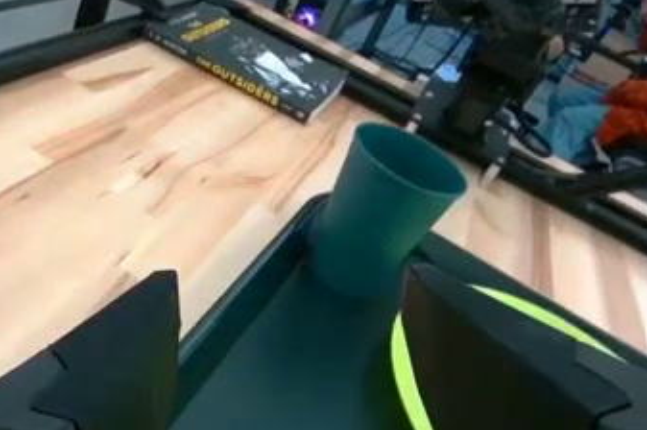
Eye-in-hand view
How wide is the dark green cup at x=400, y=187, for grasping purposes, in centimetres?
6.6 centimetres

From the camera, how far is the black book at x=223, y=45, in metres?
0.721 metres

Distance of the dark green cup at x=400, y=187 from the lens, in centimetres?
38.0 centimetres

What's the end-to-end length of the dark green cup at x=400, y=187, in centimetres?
11.8 centimetres

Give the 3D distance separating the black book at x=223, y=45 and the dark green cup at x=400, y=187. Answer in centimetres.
39.5 centimetres

